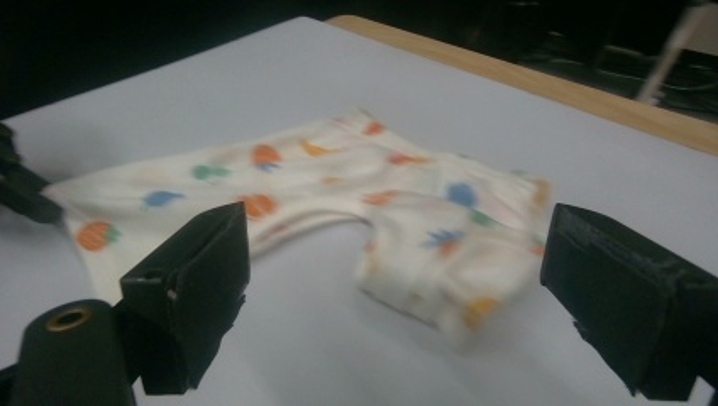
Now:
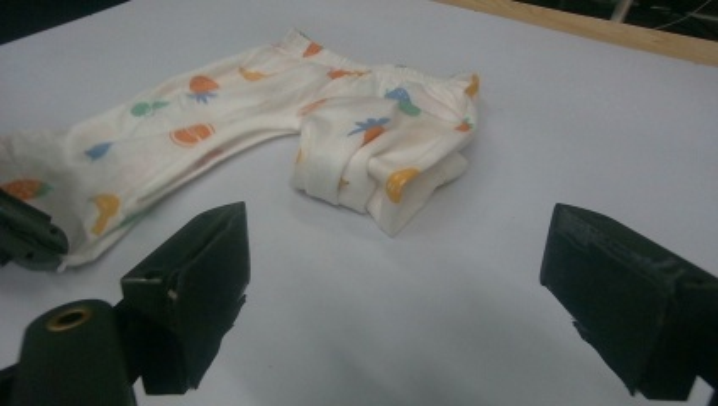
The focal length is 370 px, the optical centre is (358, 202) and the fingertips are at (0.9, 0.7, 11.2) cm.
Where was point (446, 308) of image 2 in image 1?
out of view
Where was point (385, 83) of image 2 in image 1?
[448, 175]
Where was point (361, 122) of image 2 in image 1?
[434, 233]
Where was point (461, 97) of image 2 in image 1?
[528, 200]
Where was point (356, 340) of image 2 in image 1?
out of view
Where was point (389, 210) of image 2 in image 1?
[461, 332]
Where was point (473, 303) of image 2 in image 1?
out of view
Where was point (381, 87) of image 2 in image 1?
[445, 178]
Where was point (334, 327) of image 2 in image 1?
out of view
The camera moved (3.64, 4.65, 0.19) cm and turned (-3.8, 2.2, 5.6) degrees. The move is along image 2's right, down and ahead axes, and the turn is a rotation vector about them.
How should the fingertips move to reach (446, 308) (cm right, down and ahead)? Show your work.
Match in image 1: out of view, so can't triangulate
Estimated depth: about 17.8 cm
Right of the camera = (x - centre x) * depth / focal length = (446 - 358) * 17.8 / 370 = 4.2 cm
Down from the camera = (y - centre y) * depth / focal length = (308 - 202) * 17.8 / 370 = 5.1 cm
From the fingertips = (right, down, depth) - fingertips = (4.2, 5.1, 17.8) - (0.9, 0.7, 11.2) = (3.3, 4.4, 6.6) cm
Is that point where the fingertips would close? no
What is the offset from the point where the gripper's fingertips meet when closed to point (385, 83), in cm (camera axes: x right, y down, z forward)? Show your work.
Match in image 1: (448, 175)
Lens distortion: small
Without the rotation = (448, 175) rotated by (3.8, -2.2, -5.6) degrees = (429, 143)
Disparity in y = 143 - 83 = 60 px
Pixels from centre = 143 - 202 = -59 px
Depth = (focal length * move down - pixels from centre * move ahead) / disparity = (370 * 4.65 - (-59) * 0.19) / 60 = (1720.5 - (-11.21)) / 60 = 1731.71 / 60 = 28.9 cm
Right of the camera = (x - centre x) * depth / focal length = (385 - 358) * 28.9 / 370 = 2.1 cm
Down from the camera = (y - centre y) * depth / focal length = (83 - 202) * 28.9 / 370 = -9.3 cm
From the fingertips = (right, down, depth) - fingertips = (2.1, -9.3, 28.9) - (0.9, 0.7, 11.2) = (1.2, -10.0, 17.7) cm
Is that point where the fingertips would close? no
